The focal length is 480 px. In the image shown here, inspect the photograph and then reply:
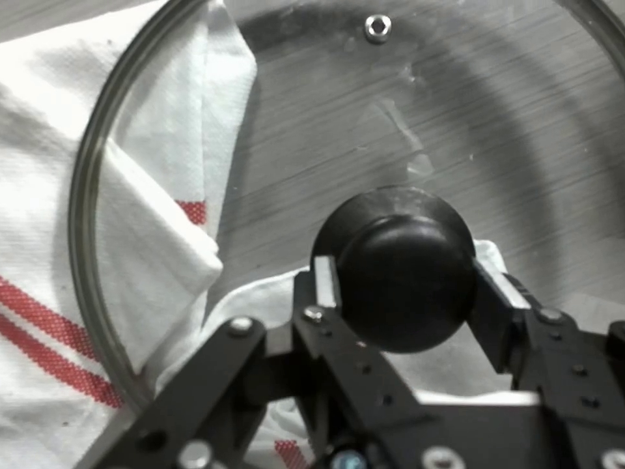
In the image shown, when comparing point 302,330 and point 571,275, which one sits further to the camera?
point 571,275

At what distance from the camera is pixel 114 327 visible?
204 millimetres

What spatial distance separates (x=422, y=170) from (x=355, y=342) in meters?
0.134

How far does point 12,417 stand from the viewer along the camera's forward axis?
0.221m

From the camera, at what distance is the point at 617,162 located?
0.230 meters

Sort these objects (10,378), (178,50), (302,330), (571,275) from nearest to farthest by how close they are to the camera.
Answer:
(302,330)
(178,50)
(10,378)
(571,275)

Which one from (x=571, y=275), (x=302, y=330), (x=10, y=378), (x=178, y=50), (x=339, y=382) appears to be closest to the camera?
(x=339, y=382)

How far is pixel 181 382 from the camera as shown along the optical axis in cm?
9.8

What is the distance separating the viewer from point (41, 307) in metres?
0.204

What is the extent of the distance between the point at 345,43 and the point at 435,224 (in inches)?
3.85

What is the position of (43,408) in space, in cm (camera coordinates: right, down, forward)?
(-12.2, 7.9, 21.8)

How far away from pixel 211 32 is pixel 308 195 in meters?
0.080

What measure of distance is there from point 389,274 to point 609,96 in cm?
15.2

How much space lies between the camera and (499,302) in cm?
14.0

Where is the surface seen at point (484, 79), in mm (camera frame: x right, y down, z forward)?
(78, -70, 215)

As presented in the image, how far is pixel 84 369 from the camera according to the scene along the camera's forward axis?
0.692ft

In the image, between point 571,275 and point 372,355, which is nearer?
point 372,355

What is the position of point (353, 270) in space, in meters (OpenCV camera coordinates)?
(0.013, 0.012, 0.154)

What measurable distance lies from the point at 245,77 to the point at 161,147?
4.4 cm

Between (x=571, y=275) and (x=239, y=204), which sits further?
(x=571, y=275)

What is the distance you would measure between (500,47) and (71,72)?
0.180 metres

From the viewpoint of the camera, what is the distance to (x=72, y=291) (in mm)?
203

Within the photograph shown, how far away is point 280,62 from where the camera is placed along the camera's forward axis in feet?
0.680
